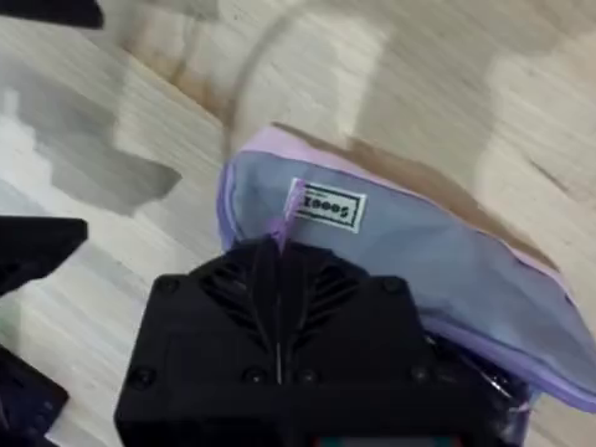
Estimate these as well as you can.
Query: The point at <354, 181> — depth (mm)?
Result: Its depth is about 238 mm.
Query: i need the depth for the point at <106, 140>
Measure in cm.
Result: Estimated at 30.0 cm.
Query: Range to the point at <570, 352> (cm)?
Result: Depth: 22.2 cm.
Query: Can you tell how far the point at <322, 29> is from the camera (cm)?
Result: Close to 25.3 cm.
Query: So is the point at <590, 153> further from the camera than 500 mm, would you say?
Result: no
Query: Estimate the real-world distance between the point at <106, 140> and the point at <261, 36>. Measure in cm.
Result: Estimated: 12.6 cm.
